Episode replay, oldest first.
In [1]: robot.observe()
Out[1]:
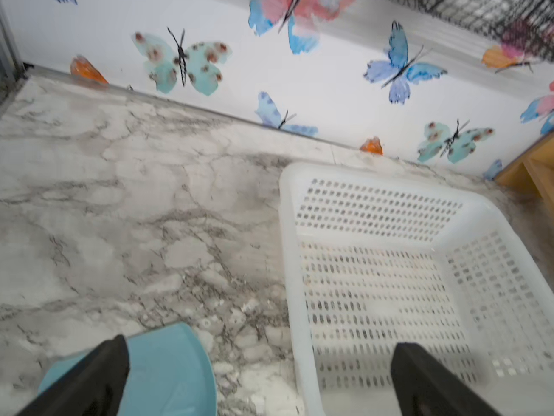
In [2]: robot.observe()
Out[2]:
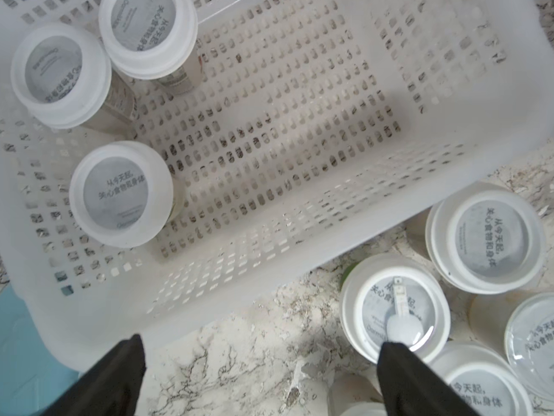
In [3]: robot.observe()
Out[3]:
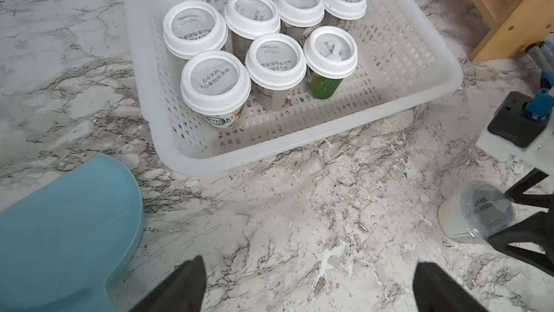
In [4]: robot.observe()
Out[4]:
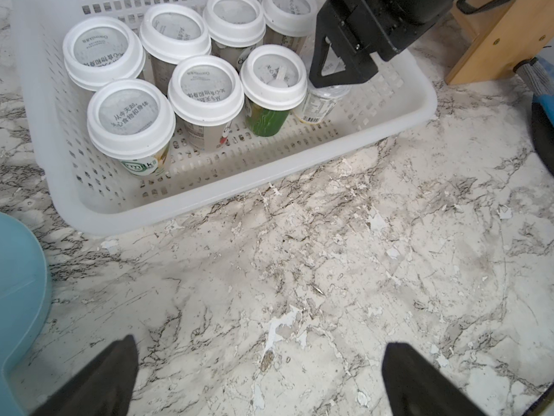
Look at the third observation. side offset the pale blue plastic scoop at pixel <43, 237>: left 26.1 centimeters
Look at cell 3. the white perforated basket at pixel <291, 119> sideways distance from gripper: left 2.4 centimeters
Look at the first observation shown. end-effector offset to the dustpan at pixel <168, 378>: left 8.7 centimeters, down 18.4 centimeters, forward 10.8 centimeters
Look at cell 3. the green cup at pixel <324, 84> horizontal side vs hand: right
